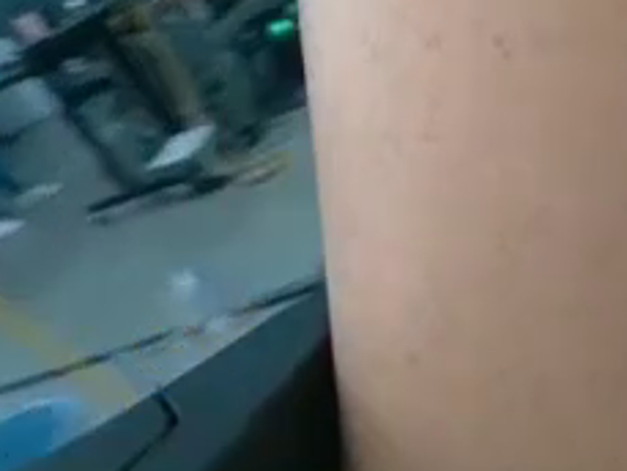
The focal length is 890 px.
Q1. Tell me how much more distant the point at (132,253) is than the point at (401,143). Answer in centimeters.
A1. 407.2 cm.

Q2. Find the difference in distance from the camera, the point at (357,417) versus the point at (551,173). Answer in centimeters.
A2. 2.2 cm.

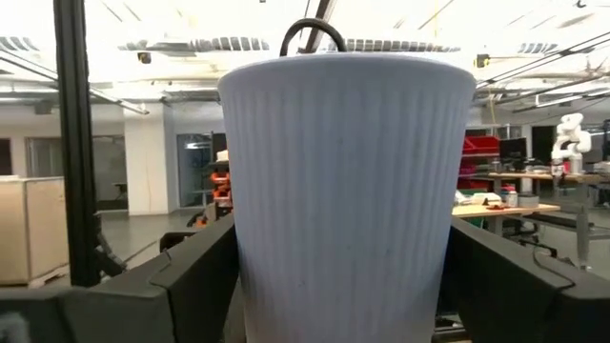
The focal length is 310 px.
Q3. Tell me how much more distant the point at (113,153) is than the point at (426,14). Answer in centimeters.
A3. 167.5 cm.

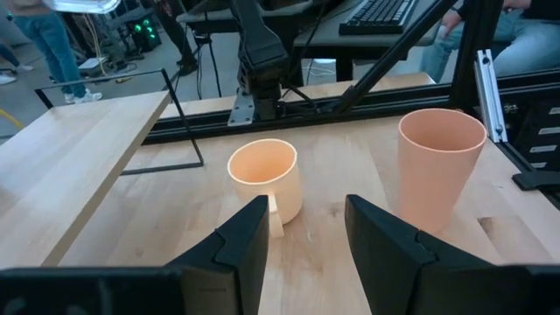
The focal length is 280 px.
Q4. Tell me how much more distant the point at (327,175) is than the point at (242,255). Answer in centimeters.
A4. 37.5 cm.

